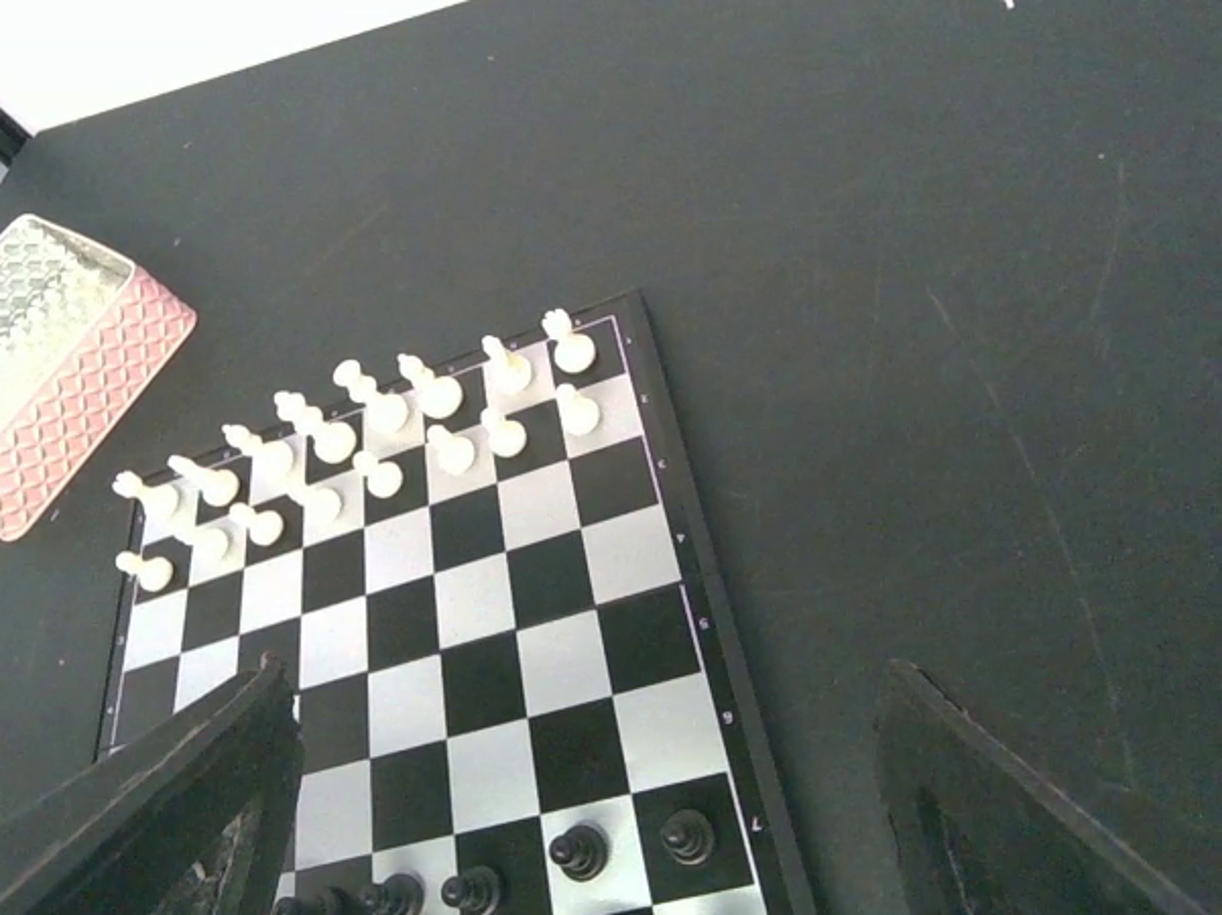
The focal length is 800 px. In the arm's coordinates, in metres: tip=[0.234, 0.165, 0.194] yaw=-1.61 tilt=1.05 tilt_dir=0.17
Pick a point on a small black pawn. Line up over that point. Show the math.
Small black pawn: at (474, 891)
Going straight down, the gripper lands at: (779, 840)
Offset right in the picture: about -0.093 m
Offset up in the picture: about -0.014 m
Picture right, in the arm's axes = (cos(yaw), sin(yaw)) = (cos(-1.61), sin(-1.61)) = (-0.039, -0.999)
Picture up, in the arm's axes = (-sin(yaw), cos(yaw)) = (0.999, -0.039)
Move = offset right * picture right + offset up * picture up = -0.093 * (-0.039, -0.999) + (-0.014) * (0.999, -0.039) = (-0.010, 0.093) m
Target = tip + move = (0.234, 0.165) + (-0.010, 0.093) = (0.224, 0.258) m
Length of the move = sqrt((-0.010)^2 + 0.093^2) = 0.094 m
Lined up to begin with (within 0.02 m)? 0.094 >= 0.02, so no
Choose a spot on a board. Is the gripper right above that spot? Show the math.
Board: at (505, 637)
Going straight down, the gripper lands at: (779, 840)
Offset right in the picture: about -0.090 m
Offset up in the picture: about 0.070 m
Picture right, in the arm's axes = (cos(yaw), sin(yaw)) = (cos(-1.61), sin(-1.61)) = (-0.039, -0.999)
Picture up, in the arm's axes = (-sin(yaw), cos(yaw)) = (0.999, -0.039)
Move = offset right * picture right + offset up * picture up = -0.090 * (-0.039, -0.999) + 0.070 * (0.999, -0.039) = (0.073, 0.087) m
Target = tip + move = (0.234, 0.165) + (0.073, 0.087) = (0.307, 0.252) m
Length of the move = sqrt(0.073^2 + 0.087^2) = 0.114 m
Lined up (within 0.02 m)? 0.114 >= 0.02, so no
